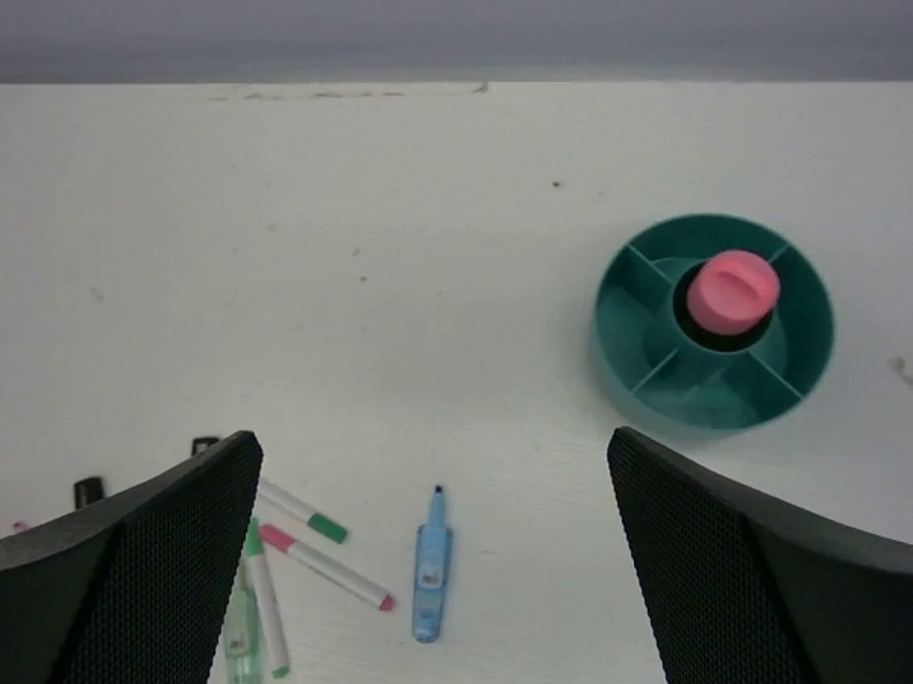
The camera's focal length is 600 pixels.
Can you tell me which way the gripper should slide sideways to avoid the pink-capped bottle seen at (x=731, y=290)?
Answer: left
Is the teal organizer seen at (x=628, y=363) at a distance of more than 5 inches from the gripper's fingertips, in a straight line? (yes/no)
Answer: yes
